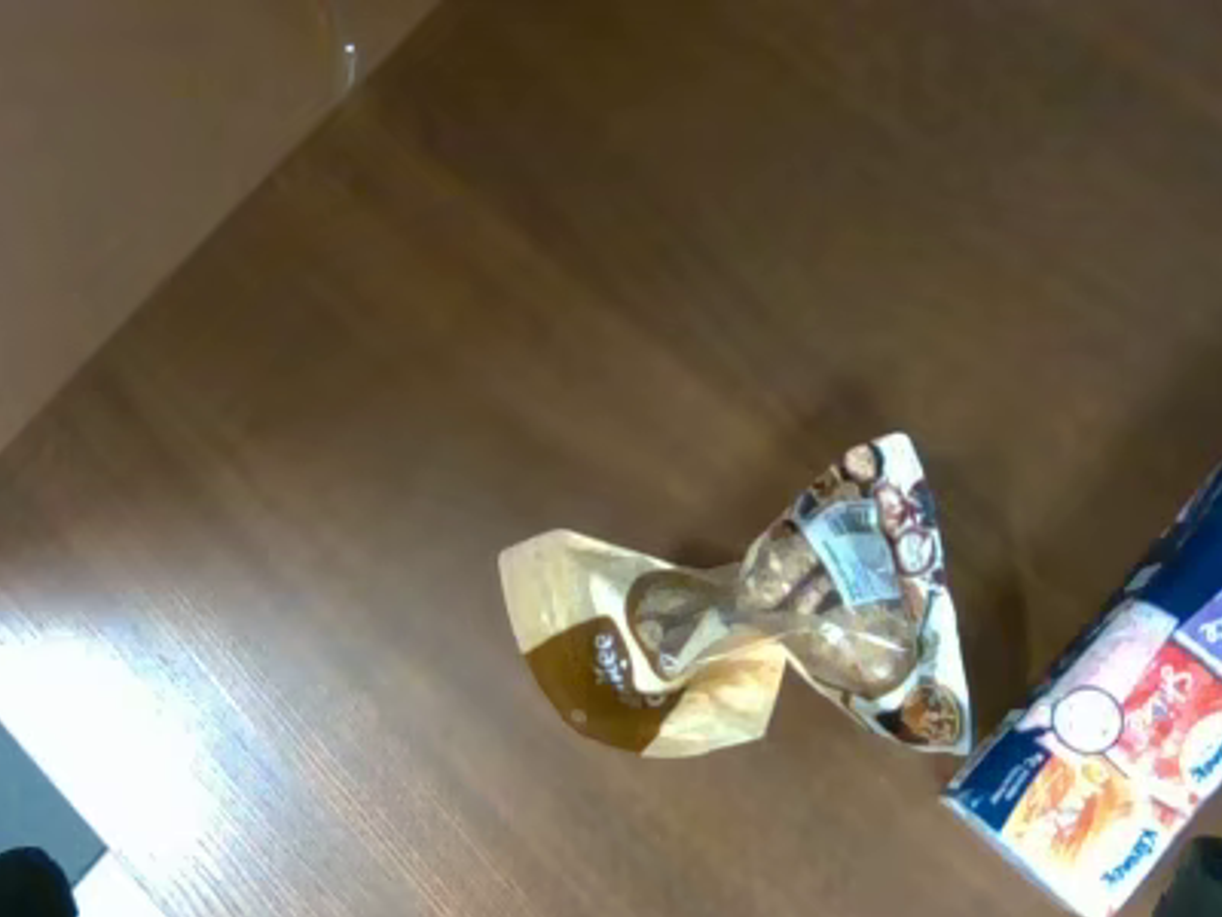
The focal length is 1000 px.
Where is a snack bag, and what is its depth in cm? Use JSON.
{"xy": [655, 643], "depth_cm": 44.2}
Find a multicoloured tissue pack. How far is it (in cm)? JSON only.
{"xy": [1104, 762], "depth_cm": 39.7}
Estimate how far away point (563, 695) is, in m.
0.436
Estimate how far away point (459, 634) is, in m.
0.505
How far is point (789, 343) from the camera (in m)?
0.515
